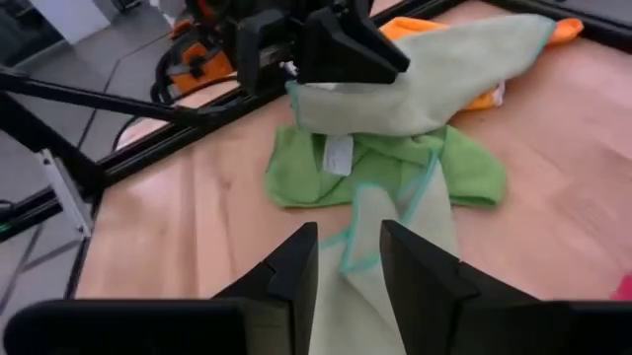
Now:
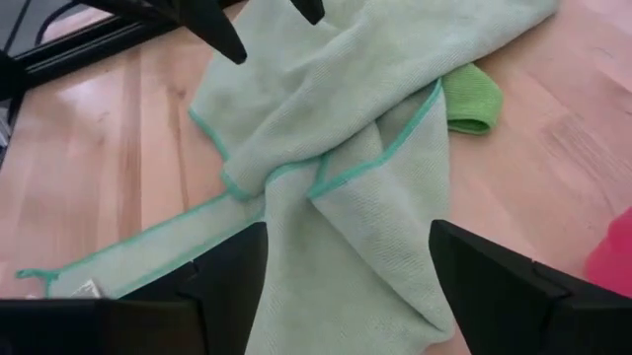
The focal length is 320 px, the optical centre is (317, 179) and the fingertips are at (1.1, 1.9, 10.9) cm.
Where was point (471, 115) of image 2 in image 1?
[476, 191]
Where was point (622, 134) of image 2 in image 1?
[628, 200]
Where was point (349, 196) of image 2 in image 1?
[379, 275]
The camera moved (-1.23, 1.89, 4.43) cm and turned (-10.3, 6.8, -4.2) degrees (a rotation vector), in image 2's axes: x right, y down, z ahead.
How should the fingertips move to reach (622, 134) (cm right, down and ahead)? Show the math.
Same point in image 1: (628, 200)
Lens distortion: small
Without the rotation = (628, 200) rotated by (10.3, -6.8, 4.2) degrees = (561, 162)
Parallax in x = 561 - 622 = -61 px
Pixels from centre = 561 - 317 = 244 px
Depth = (focal length * move right - pixels from centre * move ahead) / parallax = (320 * (-1.23) - 244 * 4.43) / (-61) = (-393.6 - 1080.92) / (-61) = -1474.52 / (-61) = 24.2 cm
Right of the camera ~ 23.4 cm
Down from the camera ~ -3.4 cm
From the fingertips = (right, down, depth) - fingertips = (23.4, -3.4, 24.2) - (1.1, 1.9, 10.9) = (22.3, -5.3, 13.3) cm
Between the fingers? no
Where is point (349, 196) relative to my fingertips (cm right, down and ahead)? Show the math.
Same point in image 1: (379, 275)
Lens distortion: small
Without the rotation = (379, 275) rotated by (10.3, -6.8, 4.2) degrees = (334, 217)
Parallax in y = 217 - 196 = 21 px
Pixels from centre = 217 - 179 = 38 px
Depth = (focal length * move down - pixels from centre * move ahead) / parallax = (320 * 1.89 - 38 * 4.43) / 21 = (604.8 - 168.34) / 21 = 436.46 / 21 = 20.8 cm
Right of the camera = (x - centre x) * depth / focal length = (349 - 317) * 20.8 / 320 = 2.1 cm
Down from the camera = (y - centre y) * depth / focal length = (196 - 179) * 20.8 / 320 = 1.1 cm
From the fingertips = (right, down, depth) - fingertips = (2.1, 1.1, 20.8) - (1.1, 1.9, 10.9) = (1.0, -0.8, 9.9) cm
Between the fingers? no
